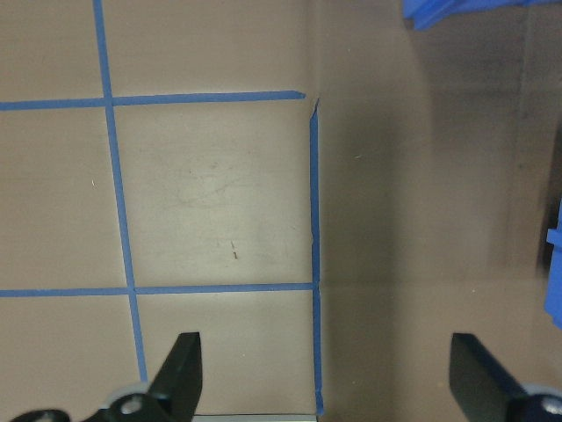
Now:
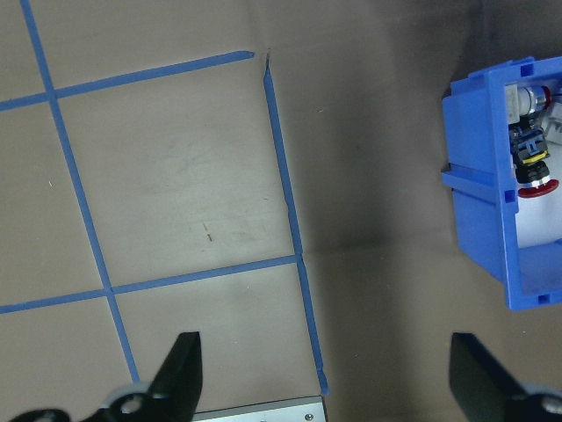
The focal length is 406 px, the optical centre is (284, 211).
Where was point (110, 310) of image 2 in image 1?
[129, 308]
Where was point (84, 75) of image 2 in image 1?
[143, 88]
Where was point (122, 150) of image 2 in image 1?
[167, 163]
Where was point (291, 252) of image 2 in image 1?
[309, 280]
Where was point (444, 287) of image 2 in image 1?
[444, 332]
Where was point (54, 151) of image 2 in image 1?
[102, 154]
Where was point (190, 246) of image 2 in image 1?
[215, 260]
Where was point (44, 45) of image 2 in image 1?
[109, 55]
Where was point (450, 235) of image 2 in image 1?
[457, 286]
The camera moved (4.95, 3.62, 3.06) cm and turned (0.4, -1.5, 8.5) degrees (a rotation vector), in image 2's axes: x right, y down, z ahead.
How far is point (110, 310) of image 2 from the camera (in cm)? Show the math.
Match in image 1: (129, 308)
Lens distortion: small
With the camera's turn undone = (129, 308) rotated by (-0.4, 1.5, -8.5) degrees = (157, 331)
Shift in x = 157 - 110 = 47 px
Pixels from centre = 157 - 284 = -127 px
Depth = (focal length * move right - pixels from centre * move ahead) / shift = (406 * 4.95 - (-127) * 3.06) / 47 = (2009.7 - (-388.62)) / 47 = 2398.32 / 47 = 51.0 cm
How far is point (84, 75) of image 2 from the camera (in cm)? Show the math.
Match in image 1: (143, 88)
Lens distortion: small
With the camera's turn undone = (143, 88) rotated by (-0.4, 1.5, -8.5) degrees = (139, 113)
Shift in x = 139 - 84 = 55 px
Pixels from centre = 139 - 284 = -145 px
Depth = (focal length * move right - pixels from centre * move ahead) / shift = (406 * 4.95 - (-145) * 3.06) / 55 = (2009.7 - (-443.7)) / 55 = 2453.4 / 55 = 44.6 cm
